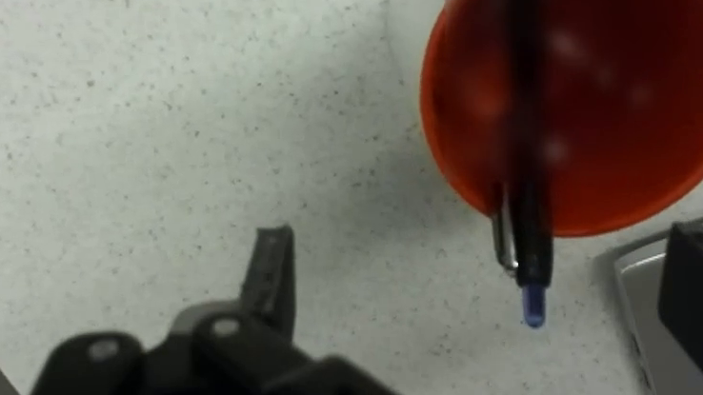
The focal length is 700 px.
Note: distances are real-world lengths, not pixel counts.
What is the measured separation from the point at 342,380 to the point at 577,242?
0.228m

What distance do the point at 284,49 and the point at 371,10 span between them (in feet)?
0.117

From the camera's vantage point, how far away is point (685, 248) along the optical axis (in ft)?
0.495

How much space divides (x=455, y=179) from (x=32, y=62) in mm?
175

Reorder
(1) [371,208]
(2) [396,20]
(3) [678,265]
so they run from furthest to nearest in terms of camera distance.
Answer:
(1) [371,208]
(2) [396,20]
(3) [678,265]

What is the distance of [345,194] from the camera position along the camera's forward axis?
28.9 centimetres

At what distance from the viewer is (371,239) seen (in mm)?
298

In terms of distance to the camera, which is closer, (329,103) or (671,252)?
(671,252)

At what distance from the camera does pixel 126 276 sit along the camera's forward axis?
30.2 cm

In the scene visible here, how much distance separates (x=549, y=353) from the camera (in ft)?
1.067

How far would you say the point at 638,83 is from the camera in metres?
0.221

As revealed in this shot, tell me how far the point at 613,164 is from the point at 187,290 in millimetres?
186

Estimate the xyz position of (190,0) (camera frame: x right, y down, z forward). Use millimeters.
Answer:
(-59, -73, 254)

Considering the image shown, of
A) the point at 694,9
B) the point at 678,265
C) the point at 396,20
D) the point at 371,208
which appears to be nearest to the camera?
the point at 678,265

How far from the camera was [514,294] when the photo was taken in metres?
0.311

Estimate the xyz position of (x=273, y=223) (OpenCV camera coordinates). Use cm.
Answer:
(-3.3, 1.1, 29.3)

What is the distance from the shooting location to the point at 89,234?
29.3 centimetres

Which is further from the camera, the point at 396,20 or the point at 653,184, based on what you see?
the point at 396,20

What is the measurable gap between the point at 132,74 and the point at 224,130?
0.041 metres

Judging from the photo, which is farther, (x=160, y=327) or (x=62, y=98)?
(x=160, y=327)

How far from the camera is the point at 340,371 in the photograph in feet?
0.321

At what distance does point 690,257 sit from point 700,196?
16.3 centimetres

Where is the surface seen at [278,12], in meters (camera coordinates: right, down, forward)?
(-0.027, -0.069, 0.257)
